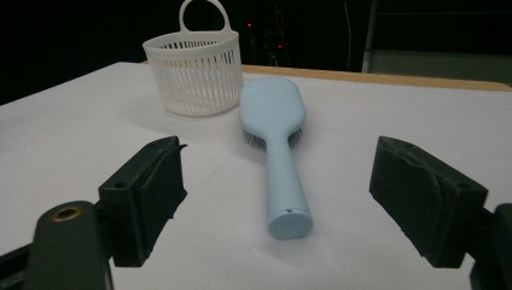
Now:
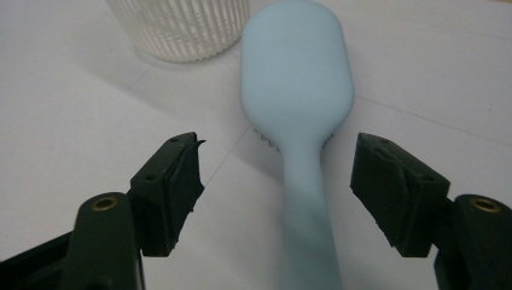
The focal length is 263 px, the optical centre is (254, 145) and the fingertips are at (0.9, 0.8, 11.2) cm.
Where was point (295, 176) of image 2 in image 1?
[273, 147]
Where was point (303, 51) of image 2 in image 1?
[275, 96]
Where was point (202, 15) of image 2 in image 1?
[212, 95]
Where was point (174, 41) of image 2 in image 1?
[193, 106]
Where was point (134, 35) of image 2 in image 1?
[167, 104]
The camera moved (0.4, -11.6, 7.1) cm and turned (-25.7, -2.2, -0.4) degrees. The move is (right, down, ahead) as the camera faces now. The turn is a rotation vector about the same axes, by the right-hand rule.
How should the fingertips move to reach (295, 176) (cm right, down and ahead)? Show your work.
Match in image 1: (273, 147)
Lens distortion: small
With the camera's turn undone = (273, 147) rotated by (25.7, 2.2, 0.4) degrees = (286, 21)
Parallax in y = 21 - 176 = -155 px
Pixels from centre = 21 - 145 = -124 px
Depth = (focal length · move down - pixels from centre · move ahead) / parallax = (263 · (-11.6) - (-124) · 7.1) / (-155) = (-3050.8 - (-880.4)) / (-155) = -2170.4 / (-155) = 14.0 cm
Right of the camera = (x - centre x) · depth / focal length = (295 - 254) · 14.0 / 263 = 2.2 cm
Down from the camera = (y - centre y) · depth / focal length = (176 - 145) · 14.0 / 263 = 1.7 cm
From the fingertips = (right, down, depth) - fingertips = (2.2, 1.7, 14.0) - (0.9, 0.8, 11.2) = (1.3, 0.9, 2.8) cm
Between the fingers? no
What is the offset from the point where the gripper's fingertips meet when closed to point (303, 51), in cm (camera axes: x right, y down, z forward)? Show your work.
Match in image 1: (275, 96)
Lens distortion: small
With the camera's turn undone = (275, 96) rotated by (25.7, 2.2, 0.4) degrees = (292, -48)
Parallax in y = -48 - 51 = -99 px
Pixels from centre = -48 - 145 = -193 px
Depth = (focal length · move down - pixels from centre · move ahead) / parallax = (263 · (-11.6) - (-193) · 7.1) / (-99) = (-3050.8 - (-1370.3)) / (-99) = -1680.5 / (-99) = 17.0 cm
Right of the camera = (x - centre x) · depth / focal length = (303 - 254) · 17.0 / 263 = 3.2 cm
Down from the camera = (y - centre y) · depth / focal length = (51 - 145) · 17.0 / 263 = -6.1 cm
From the fingertips = (right, down, depth) - fingertips = (3.2, -6.1, 17.0) - (0.9, 0.8, 11.2) = (2.3, -6.9, 5.8) cm
Between the fingers? no
